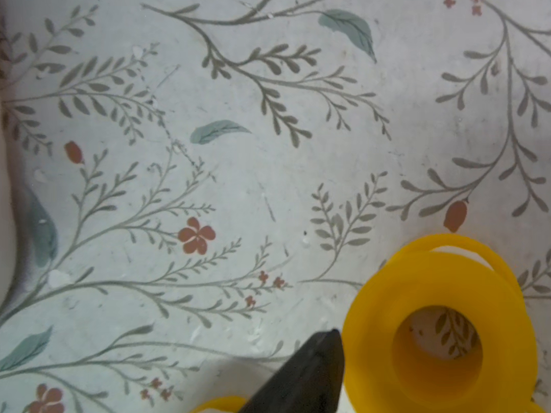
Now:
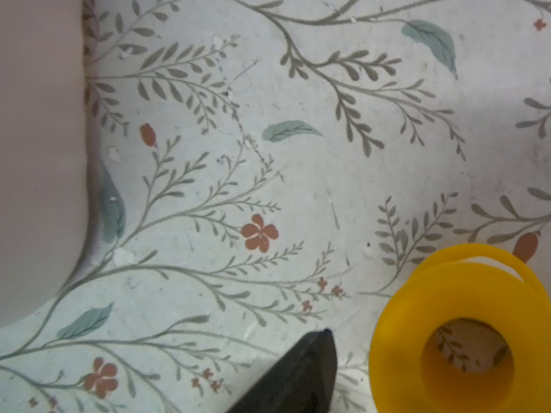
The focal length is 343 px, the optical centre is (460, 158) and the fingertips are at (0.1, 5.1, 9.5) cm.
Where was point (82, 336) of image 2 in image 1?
[22, 364]
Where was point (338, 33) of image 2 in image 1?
[257, 30]
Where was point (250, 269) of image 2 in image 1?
[190, 272]
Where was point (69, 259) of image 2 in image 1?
[0, 289]
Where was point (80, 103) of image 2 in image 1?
out of view
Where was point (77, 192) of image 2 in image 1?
[3, 219]
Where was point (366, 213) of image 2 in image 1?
[300, 202]
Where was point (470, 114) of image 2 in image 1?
[391, 94]
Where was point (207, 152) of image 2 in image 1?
[136, 163]
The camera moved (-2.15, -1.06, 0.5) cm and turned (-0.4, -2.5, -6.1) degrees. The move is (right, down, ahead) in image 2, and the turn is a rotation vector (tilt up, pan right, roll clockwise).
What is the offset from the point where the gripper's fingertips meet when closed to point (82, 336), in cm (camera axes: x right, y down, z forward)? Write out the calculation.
Same point in image 1: (22, 364)
Lens distortion: small
Corrected for the turn = (22, 364) rotated by (0.4, 2.5, 6.1) degrees = (43, 306)
Disparity in x = 43 - 82 = -39 px
Pixels from centre = 43 - 460 = -417 px
Depth = (focal length * move right - pixels from centre * move ahead) / disparity = (343 * (-2.15) - (-417) * 0.5) / (-39) = (-737.45 - (-208.5)) / (-39) = -528.95 / (-39) = 13.6 cm
Right of the camera: about -15.0 cm
Down from the camera: about 6.6 cm
From the fingertips = (right, down, depth) - fingertips = (-15.0, 6.6, 13.6) - (0.1, 5.1, 9.5) = (-15.1, 1.5, 4.1) cm
Between the fingers? no
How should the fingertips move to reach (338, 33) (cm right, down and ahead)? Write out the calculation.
Same point in image 1: (257, 30)
Lens distortion: small
Corrected for the turn = (257, 30) rotated by (0.4, 2.5, 6.1) degrees = (291, 11)
Disparity in x = 291 - 338 = -47 px
Pixels from centre = 291 - 460 = -169 px
Depth = (focal length * move right - pixels from centre * move ahead) / disparity = (343 * (-2.15) - (-169) * 0.5) / (-47) = (-737.45 - (-84.5)) / (-47) = -652.95 / (-47) = 13.9 cm
Right of the camera: about -5.0 cm
Down from the camera: about -4.7 cm
From the fingertips = (right, down, depth) - fingertips = (-5.0, -4.7, 13.9) - (0.1, 5.1, 9.5) = (-5.1, -9.8, 4.4) cm
Between the fingers? no
